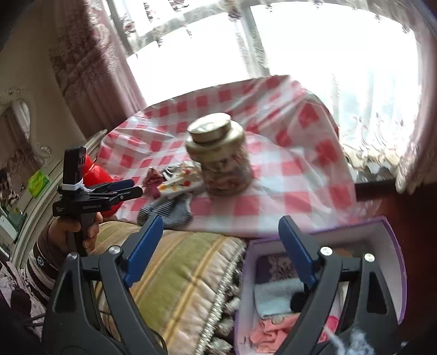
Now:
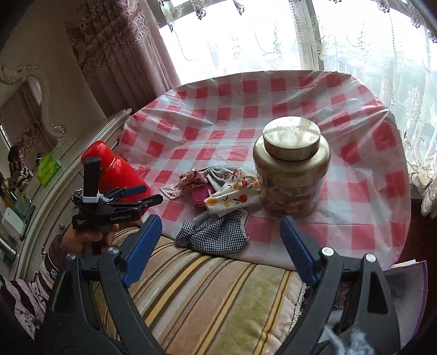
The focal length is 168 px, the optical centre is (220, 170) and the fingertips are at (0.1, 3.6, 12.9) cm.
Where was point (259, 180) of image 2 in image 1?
[199, 168]
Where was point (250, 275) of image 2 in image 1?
[188, 236]
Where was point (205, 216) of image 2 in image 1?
[160, 201]
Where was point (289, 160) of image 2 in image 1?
[209, 141]
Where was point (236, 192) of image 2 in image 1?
[181, 179]
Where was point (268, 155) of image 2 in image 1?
[194, 142]
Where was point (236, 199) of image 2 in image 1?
[181, 185]
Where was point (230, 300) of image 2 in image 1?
[169, 251]
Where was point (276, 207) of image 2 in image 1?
[211, 186]
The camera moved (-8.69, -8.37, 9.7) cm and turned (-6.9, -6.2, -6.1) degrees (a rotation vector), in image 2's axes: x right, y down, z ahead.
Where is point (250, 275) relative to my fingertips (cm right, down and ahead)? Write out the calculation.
In image 1: (188, 236)
Lens distortion: too large to triangulate
Depth ≈ 23.0 cm
Right of the camera ≈ 4.7 cm
Down from the camera ≈ 17.0 cm
From the fingertips = (right, down, depth) - fingertips = (4.7, 17.0, 23.0) - (0.1, 3.6, 12.9) = (4.6, 13.4, 10.1) cm
Between the fingers? no
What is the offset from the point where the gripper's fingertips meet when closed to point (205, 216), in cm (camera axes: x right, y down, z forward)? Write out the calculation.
In image 1: (160, 201)
Lens distortion: small
With the camera's turn undone = (160, 201) rotated by (6.9, 6.2, 6.1) degrees = (179, 175)
Disparity in y = 175 - 216 = -41 px
Pixels from centre = 175 - 170 = 5 px
Depth = (focal length · move down - pixels from centre · move ahead) / disparity = (168 · (-8.37) - 5 · 9.7) / (-41) = (-1406.16 - 48.5) / (-41) = -1454.66 / (-41) = 35.5 cm
Right of the camera ≈ -3.3 cm
Down from the camera ≈ 10.1 cm
From the fingertips = (right, down, depth) - fingertips = (-3.3, 10.1, 35.5) - (0.1, 3.6, 12.9) = (-3.4, 6.5, 22.6) cm
Between the fingers? no
